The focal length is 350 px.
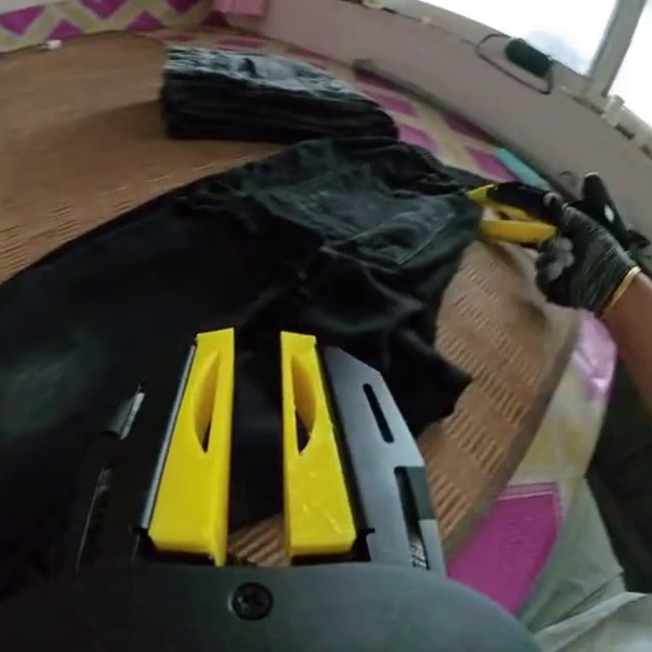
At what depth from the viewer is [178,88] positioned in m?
0.455

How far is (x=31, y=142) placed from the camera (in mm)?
423

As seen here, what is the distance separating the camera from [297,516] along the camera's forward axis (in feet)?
0.213

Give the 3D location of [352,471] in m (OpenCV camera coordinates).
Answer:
(0.007, 0.032, 0.075)

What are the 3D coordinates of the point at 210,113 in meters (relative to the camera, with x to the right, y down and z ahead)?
(-0.175, -0.349, 0.494)

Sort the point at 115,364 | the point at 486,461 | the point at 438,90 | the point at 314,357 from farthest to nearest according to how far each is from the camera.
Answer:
the point at 438,90 → the point at 486,461 → the point at 115,364 → the point at 314,357

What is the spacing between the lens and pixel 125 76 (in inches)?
27.38

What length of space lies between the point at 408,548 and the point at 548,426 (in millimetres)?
384

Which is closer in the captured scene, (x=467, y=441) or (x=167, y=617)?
(x=167, y=617)

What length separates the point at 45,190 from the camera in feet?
1.160

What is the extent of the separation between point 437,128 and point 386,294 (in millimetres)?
870

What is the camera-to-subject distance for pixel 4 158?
1.244 ft

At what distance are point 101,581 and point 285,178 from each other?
46.5cm

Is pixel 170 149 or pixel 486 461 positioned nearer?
pixel 486 461

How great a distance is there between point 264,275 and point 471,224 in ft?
1.076

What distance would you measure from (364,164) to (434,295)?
27.5 cm

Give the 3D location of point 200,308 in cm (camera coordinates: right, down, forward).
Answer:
(-10.6, -1.5, 28.8)

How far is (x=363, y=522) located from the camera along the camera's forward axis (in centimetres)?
6.5

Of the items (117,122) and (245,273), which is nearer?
(245,273)

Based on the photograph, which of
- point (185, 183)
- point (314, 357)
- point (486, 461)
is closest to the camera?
point (314, 357)

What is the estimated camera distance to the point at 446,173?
577 millimetres

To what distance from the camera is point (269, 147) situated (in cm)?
54.7

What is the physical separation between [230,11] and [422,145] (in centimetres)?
137.3
